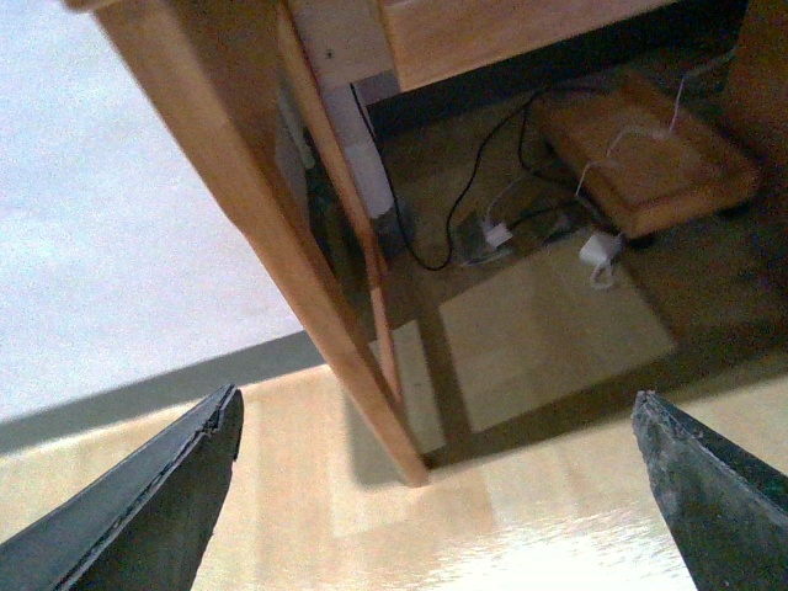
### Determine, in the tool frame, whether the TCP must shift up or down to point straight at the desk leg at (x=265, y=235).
Down

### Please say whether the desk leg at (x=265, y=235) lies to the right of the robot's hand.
No

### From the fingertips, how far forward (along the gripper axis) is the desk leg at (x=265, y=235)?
~0.249 m

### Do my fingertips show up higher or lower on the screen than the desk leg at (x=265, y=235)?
Lower

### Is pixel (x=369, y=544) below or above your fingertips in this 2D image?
Below

